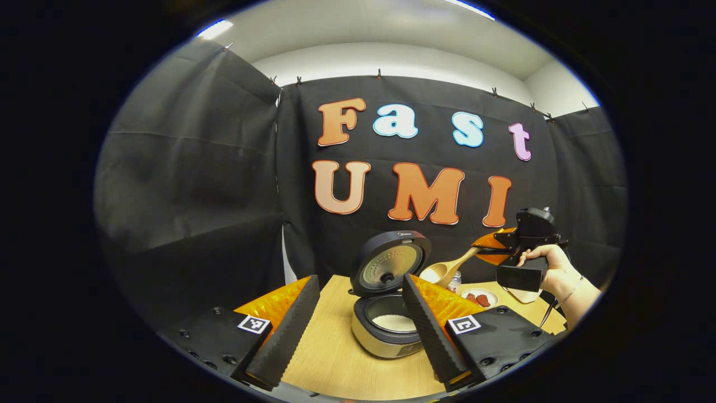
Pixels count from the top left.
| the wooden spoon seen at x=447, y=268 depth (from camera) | 13.3in |
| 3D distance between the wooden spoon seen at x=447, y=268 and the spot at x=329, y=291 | 24.1in |
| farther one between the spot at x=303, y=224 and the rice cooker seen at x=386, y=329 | The spot at x=303, y=224 |
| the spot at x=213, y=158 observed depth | 20.8in |
